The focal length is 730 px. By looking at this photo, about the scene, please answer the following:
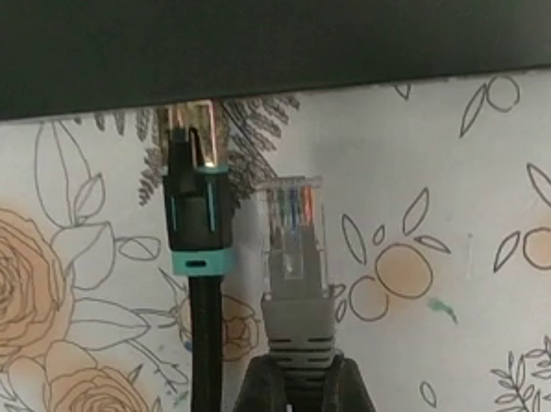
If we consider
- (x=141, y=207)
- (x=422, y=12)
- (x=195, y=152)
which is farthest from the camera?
(x=141, y=207)

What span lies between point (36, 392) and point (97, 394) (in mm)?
16

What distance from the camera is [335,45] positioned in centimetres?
12.7

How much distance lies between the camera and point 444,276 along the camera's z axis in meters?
0.153

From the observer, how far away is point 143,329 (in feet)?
0.558

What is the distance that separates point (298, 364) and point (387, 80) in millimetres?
54

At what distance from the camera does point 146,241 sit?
0.548 feet

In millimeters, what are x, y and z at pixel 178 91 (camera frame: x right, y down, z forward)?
(-17, -20, 135)

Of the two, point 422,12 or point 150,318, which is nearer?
point 422,12

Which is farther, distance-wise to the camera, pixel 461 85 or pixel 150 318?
pixel 150 318

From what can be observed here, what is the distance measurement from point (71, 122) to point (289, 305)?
0.231 ft

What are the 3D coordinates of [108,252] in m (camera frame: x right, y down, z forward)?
(-0.038, 0.011, 0.169)

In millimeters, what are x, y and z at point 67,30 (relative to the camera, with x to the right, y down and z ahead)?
(-38, -32, 138)

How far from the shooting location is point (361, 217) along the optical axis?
0.155 m

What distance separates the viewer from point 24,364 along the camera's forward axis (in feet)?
0.585

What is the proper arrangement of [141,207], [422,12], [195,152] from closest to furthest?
[422,12] < [195,152] < [141,207]

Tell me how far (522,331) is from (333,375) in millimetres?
48

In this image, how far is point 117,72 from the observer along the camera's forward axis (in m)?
0.137

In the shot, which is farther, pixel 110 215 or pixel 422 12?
pixel 110 215

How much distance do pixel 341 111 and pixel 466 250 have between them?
0.039m

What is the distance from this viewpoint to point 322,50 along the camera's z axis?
0.420 ft

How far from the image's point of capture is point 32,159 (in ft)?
0.560
